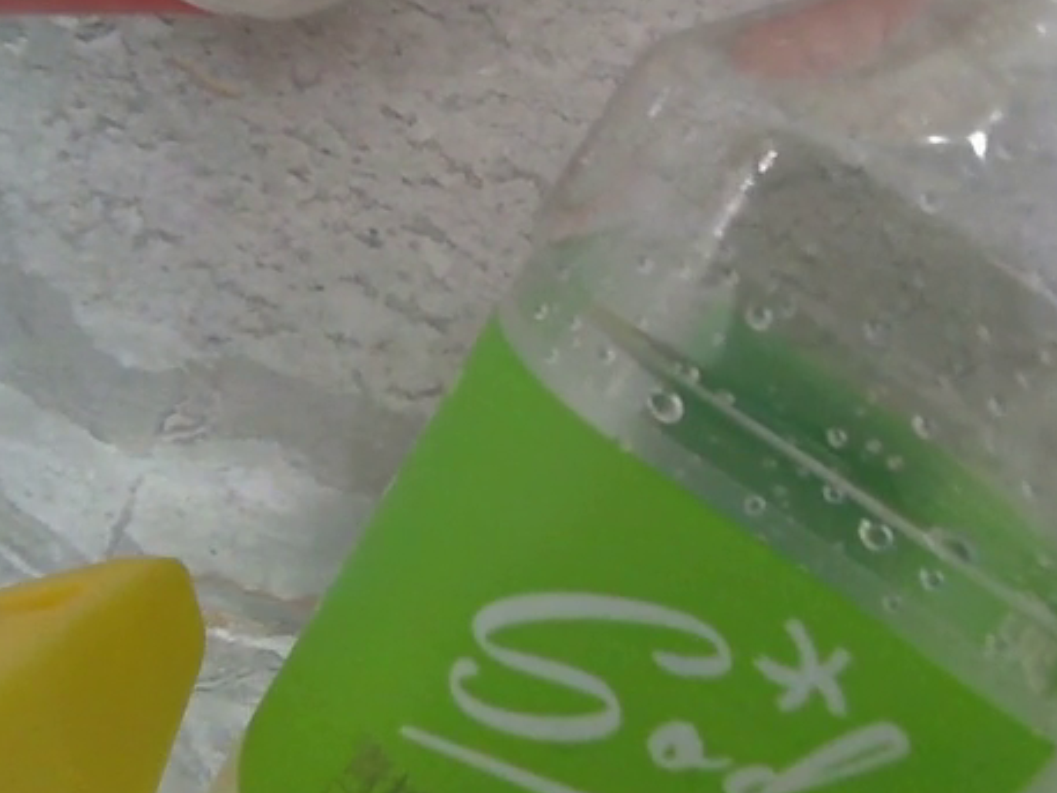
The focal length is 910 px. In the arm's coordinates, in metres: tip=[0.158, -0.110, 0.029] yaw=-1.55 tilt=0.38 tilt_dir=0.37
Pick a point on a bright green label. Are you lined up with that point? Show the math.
Bright green label: at (549, 639)
Spot straight below the gripper: (648, 610)
Gap right in the picture ~ -0.005 m
Gap up in the picture ~ 0.008 m (as if seen from straight overhead; perspective puts the point's pixel below the landing spot)
Picture right, in the arm's axes = (cos(yaw), sin(yaw)) = (cos(-1.55), sin(-1.55)) = (0.021, -1.000)
Picture up, in the arm's axes = (-sin(yaw), cos(yaw)) = (1.000, 0.021)
Move = gap right * picture right + gap up * picture up = -0.005 * (0.021, -1.000) + 0.008 * (1.000, 0.021) = (0.008, 0.005) m
New position = tip + move = (0.158, -0.110) + (0.008, 0.005) = (0.166, -0.105) m
Length of the move = sqrt(0.008**2 + 0.005**2) = 0.009 m
Lined up (within 0.02 m)? 0.009 < 0.02, so yes
